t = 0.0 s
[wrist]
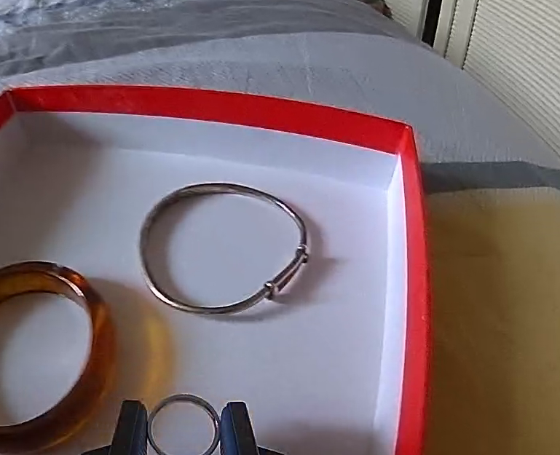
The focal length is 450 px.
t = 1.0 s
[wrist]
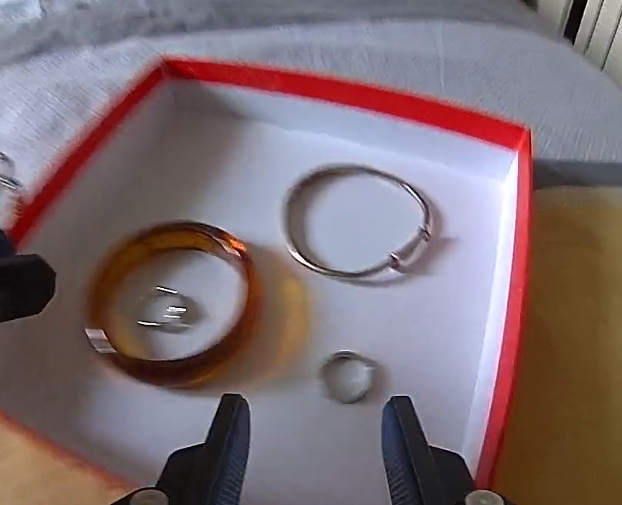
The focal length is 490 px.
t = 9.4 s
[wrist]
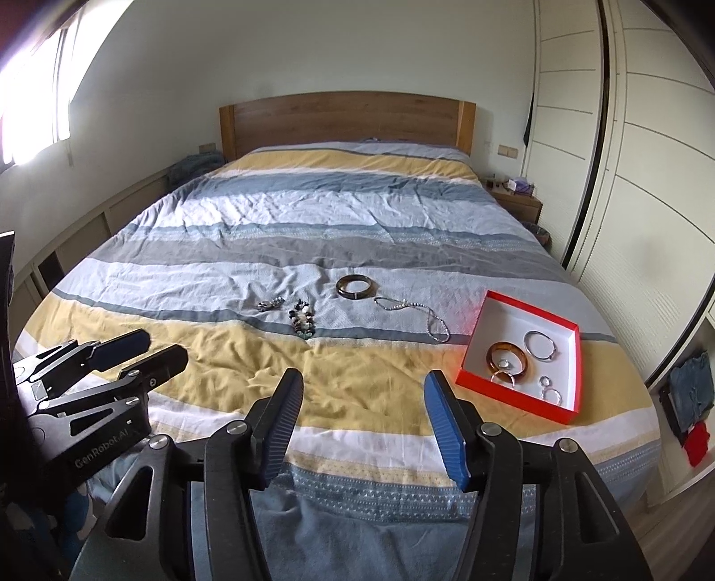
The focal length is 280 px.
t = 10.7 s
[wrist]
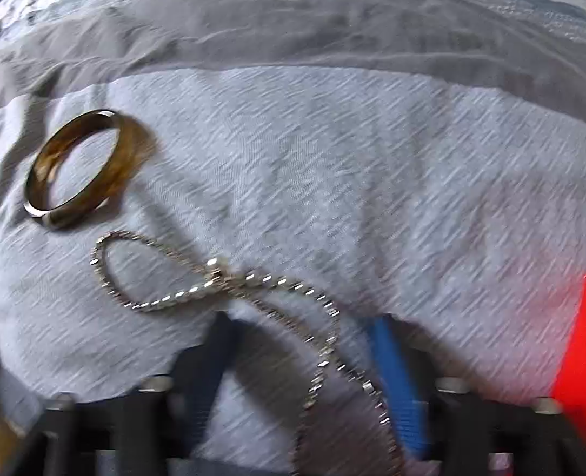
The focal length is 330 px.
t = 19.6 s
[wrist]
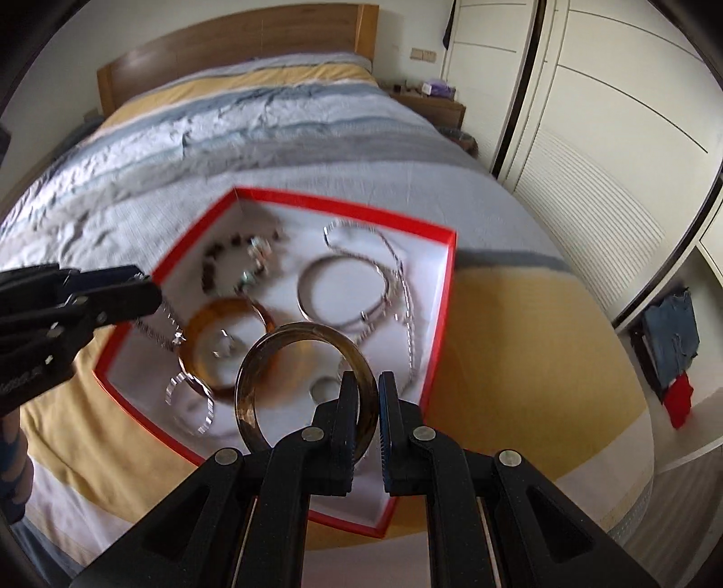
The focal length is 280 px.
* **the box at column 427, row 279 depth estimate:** 0.214 m.
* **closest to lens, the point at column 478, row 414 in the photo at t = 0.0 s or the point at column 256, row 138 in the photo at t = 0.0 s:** The point at column 478, row 414 in the photo at t = 0.0 s.
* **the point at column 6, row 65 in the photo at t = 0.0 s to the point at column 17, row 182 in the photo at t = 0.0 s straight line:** 0.177 m.
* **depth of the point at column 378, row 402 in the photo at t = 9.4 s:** 0.353 m.
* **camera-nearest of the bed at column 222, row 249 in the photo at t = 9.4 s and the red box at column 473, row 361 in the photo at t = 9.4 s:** The red box.
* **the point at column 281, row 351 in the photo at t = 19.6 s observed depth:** 0.174 m.
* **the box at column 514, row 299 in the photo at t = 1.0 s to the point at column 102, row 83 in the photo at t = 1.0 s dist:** 0.290 m.
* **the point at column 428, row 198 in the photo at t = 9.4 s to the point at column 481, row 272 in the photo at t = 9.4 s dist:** 0.574 m.
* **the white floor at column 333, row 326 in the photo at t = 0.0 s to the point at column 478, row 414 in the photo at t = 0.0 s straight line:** 0.063 m.
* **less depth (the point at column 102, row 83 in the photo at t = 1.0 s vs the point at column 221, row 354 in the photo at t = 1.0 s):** The point at column 221, row 354 in the photo at t = 1.0 s.
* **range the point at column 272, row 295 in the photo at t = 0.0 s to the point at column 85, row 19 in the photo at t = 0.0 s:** 0.382 m.
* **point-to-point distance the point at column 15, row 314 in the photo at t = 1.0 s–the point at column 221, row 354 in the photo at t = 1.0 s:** 0.080 m.
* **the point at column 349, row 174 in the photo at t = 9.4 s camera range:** 1.257 m.
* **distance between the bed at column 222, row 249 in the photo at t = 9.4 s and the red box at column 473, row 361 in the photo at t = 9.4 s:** 0.664 m.
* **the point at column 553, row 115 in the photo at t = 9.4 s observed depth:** 1.178 m.
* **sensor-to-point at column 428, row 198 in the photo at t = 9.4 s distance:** 1.045 m.
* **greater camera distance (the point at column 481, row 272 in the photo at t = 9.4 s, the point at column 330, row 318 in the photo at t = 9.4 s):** The point at column 481, row 272 in the photo at t = 9.4 s.
